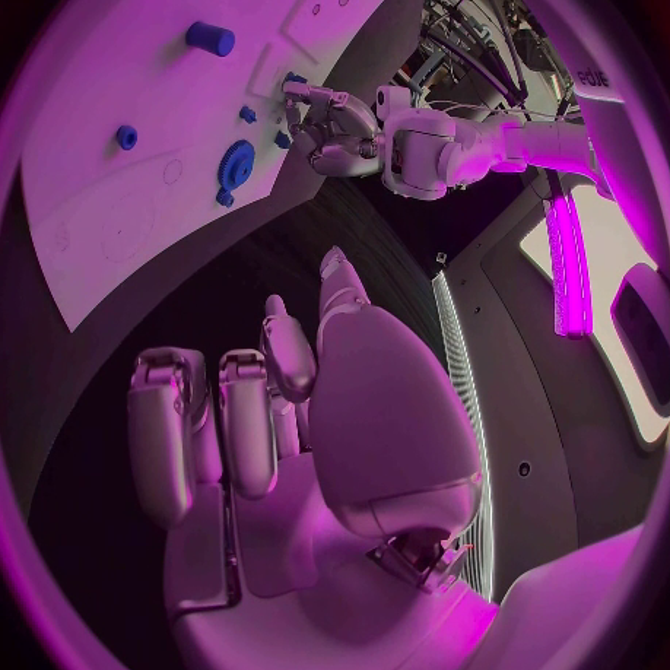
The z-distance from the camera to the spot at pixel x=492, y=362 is 1.36 m.
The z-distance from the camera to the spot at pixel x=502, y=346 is 1.34 m.
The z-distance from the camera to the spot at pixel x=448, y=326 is 2.01 m.
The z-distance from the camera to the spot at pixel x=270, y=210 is 0.47 m.
